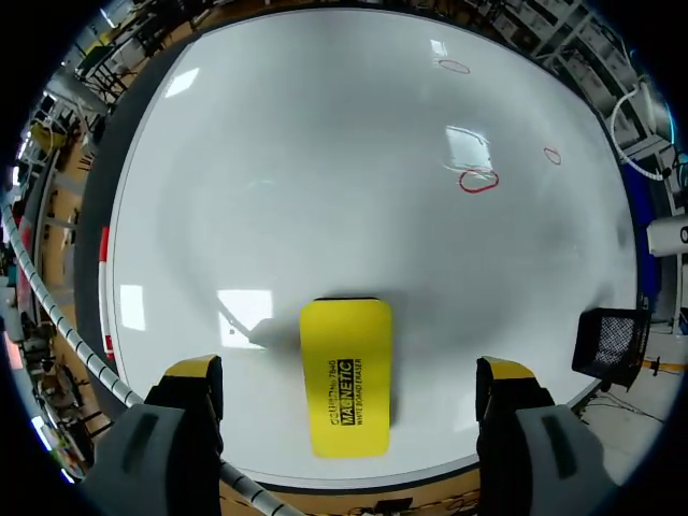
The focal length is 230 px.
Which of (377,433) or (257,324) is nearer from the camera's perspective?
(377,433)

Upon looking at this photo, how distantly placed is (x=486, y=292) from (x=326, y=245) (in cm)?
12.1

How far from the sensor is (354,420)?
109 mm

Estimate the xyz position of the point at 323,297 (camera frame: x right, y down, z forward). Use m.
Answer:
(-0.017, 0.021, 0.141)

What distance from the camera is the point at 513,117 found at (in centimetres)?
16.3

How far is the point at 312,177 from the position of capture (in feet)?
0.48

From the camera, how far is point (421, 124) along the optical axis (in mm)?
154

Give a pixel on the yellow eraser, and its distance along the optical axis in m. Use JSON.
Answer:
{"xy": [344, 376], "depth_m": 0.111}

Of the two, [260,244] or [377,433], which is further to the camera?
[260,244]

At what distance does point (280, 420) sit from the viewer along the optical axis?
132 millimetres

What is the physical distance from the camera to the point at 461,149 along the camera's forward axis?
6.08 inches

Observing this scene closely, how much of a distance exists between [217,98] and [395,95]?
170mm

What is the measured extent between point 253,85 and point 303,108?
0.227 feet

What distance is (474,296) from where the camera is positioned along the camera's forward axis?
0.14 metres

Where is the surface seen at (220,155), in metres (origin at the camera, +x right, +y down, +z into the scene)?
(-0.102, -0.086, 0.145)

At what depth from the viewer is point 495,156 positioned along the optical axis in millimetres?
156

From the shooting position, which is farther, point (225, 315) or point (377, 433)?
point (225, 315)

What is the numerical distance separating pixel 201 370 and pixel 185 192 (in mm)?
143
